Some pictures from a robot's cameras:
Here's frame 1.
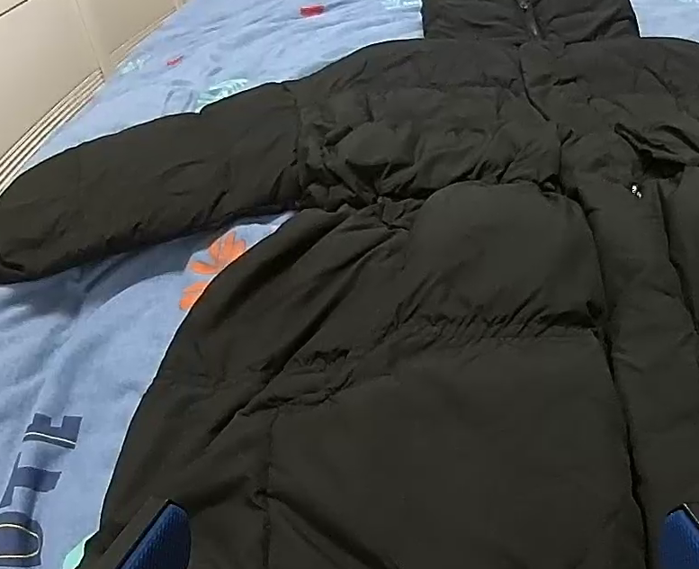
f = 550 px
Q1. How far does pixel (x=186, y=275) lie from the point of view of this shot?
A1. about 43.2 cm

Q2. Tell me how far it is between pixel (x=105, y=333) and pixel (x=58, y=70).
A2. about 119.7 cm

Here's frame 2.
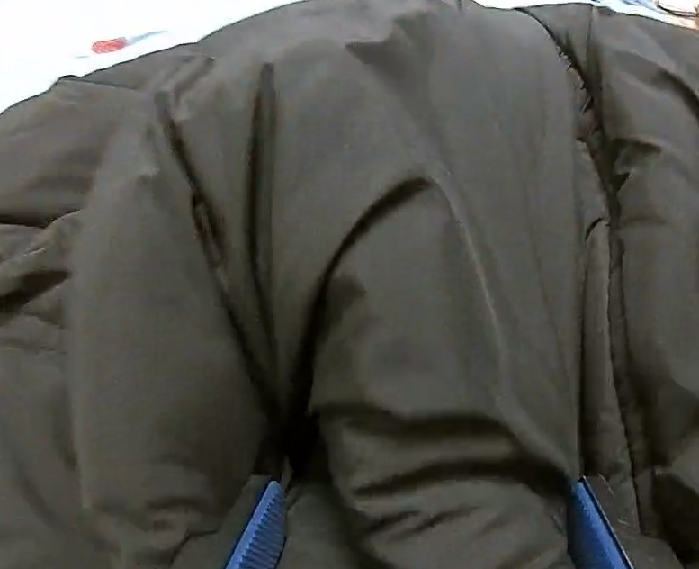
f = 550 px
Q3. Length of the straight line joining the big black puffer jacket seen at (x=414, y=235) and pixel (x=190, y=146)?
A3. about 5.6 cm

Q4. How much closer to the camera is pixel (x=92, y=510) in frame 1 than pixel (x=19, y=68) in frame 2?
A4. 26.5 cm

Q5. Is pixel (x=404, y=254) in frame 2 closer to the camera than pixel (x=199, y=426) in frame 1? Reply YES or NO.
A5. YES

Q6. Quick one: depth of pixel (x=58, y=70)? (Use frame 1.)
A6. about 125.6 cm

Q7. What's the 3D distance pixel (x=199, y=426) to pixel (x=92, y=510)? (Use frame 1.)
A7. about 11.9 cm

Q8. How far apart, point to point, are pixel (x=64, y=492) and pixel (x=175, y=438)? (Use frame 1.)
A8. about 13.0 cm

